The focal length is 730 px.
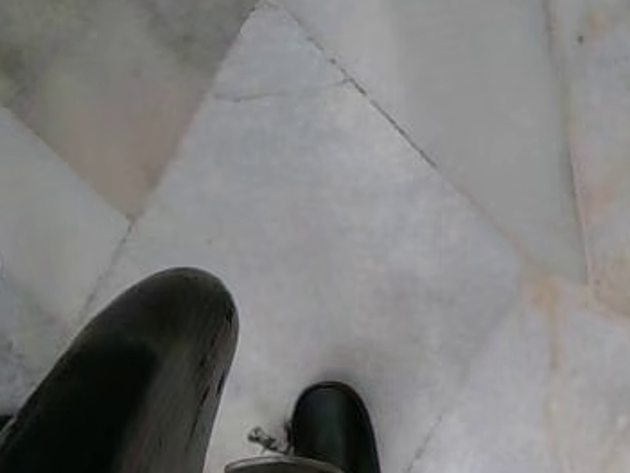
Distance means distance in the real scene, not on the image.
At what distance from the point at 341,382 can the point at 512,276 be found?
0.173 m

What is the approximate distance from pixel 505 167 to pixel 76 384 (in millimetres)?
583

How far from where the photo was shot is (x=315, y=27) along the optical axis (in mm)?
643

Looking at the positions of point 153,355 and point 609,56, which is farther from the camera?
point 609,56

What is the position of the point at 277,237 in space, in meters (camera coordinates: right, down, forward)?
(-0.031, 0.002, 0.637)

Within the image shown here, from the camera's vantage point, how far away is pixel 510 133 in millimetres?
618

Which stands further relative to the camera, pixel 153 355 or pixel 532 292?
pixel 532 292

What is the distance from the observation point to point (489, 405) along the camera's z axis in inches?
23.89

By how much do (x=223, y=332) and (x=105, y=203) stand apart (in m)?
0.585

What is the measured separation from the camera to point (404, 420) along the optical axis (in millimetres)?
615

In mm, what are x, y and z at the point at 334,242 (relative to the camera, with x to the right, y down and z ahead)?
(18, 7, 631)

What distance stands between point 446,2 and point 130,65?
280 mm

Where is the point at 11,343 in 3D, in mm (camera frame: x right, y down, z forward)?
(-272, 97, 660)

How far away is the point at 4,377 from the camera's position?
0.659 meters

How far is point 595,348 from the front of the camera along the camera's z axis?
1.963ft

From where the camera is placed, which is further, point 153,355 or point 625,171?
point 625,171

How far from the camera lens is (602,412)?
59.4 cm

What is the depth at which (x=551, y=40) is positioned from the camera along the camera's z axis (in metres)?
0.619

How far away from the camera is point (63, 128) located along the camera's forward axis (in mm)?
666

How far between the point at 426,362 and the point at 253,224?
192mm

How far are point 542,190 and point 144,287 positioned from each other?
563 mm
